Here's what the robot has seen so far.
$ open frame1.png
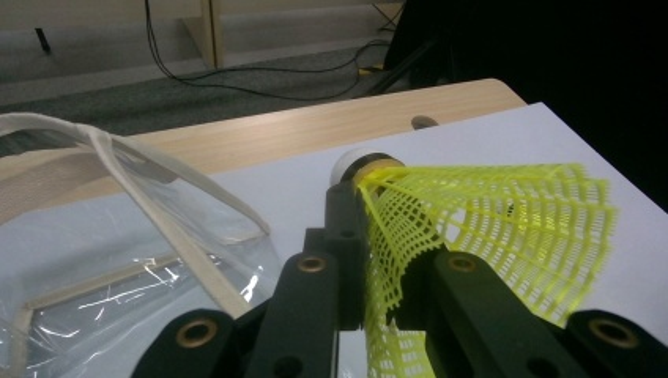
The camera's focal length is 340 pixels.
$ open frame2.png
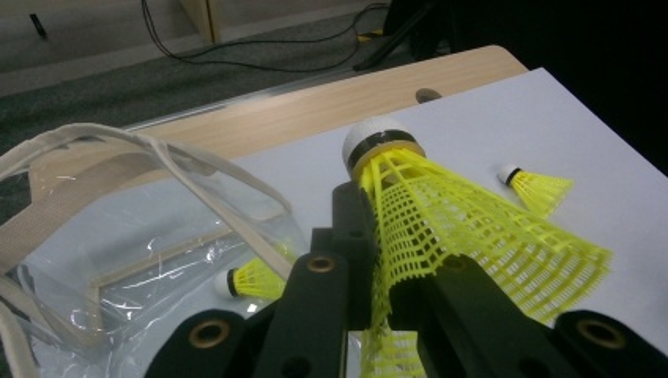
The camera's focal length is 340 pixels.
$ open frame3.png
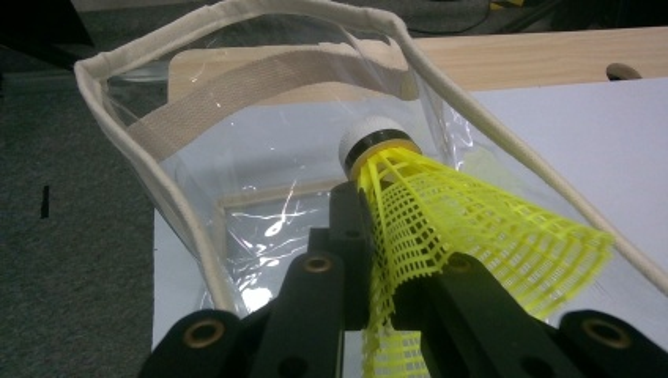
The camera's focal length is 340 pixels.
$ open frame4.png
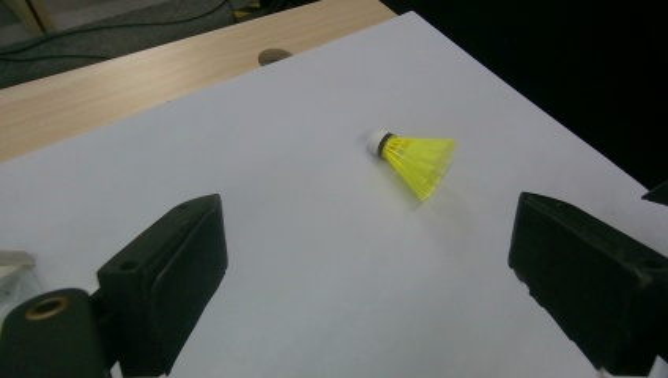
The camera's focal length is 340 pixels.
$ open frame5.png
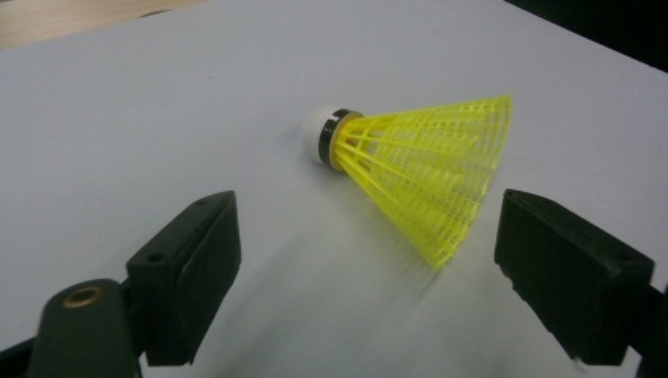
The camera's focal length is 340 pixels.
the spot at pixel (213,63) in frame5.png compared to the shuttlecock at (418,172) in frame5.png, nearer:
the shuttlecock at (418,172) in frame5.png
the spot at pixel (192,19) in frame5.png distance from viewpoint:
0.225 meters
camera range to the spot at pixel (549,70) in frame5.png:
0.243 meters
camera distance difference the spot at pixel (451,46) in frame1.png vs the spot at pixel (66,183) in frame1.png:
1.261 meters
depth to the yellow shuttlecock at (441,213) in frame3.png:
0.086 meters
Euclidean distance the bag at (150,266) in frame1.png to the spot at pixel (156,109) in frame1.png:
1.217 meters
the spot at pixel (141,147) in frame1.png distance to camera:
0.191 meters
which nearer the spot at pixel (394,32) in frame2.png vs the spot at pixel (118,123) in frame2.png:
the spot at pixel (118,123) in frame2.png
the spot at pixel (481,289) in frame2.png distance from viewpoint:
0.065 meters
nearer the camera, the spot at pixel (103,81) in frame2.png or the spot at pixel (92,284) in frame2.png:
the spot at pixel (92,284) in frame2.png
